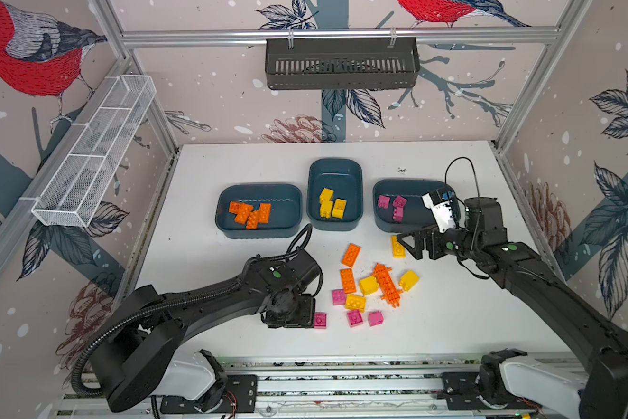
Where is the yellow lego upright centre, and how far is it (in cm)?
(340, 205), 105.4 cm
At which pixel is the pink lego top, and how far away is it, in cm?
(400, 202), 106.5 cm
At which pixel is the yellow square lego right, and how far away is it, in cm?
(408, 280), 89.7 cm
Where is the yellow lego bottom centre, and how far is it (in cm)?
(353, 302), 87.2 cm
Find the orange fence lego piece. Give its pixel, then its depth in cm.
(391, 293), 88.1 cm
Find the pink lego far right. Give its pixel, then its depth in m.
(376, 318), 0.840 m
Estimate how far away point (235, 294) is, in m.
0.541
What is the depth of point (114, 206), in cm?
95.9
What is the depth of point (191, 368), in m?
0.567
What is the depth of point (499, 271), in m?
0.600
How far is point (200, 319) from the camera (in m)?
0.485
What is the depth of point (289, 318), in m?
0.718
